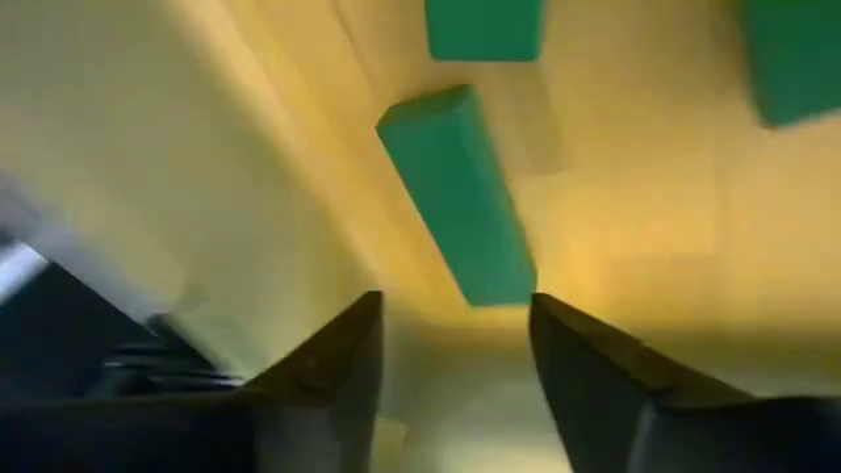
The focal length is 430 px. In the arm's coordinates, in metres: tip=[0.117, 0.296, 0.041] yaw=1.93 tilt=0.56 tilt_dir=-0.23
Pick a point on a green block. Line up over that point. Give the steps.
Green block: at (460, 197)
Spot straight below the gripper: (497, 230)
Offset right in the image ≈ -0.011 m
Offset up in the image ≈ 0.010 m
Image right, in the arm's axes = (cos(yaw), sin(yaw)) = (cos(1.93), sin(1.93)) = (-0.352, 0.936)
Image up, in the arm's axes = (-sin(yaw), cos(yaw)) = (-0.936, -0.352)
Move = offset right × image right + offset up × image up = -0.011 × (-0.352, 0.936) + 0.010 × (-0.936, -0.352) = (-0.005, -0.014) m
Target = tip + move = (0.117, 0.296) + (-0.005, -0.014) = (0.112, 0.282) m
Length of the move = √((-0.005)² + (-0.014)²) = 0.015 m
Lined up before the move (within 0.02 m)? 0.015 < 0.02, so yes
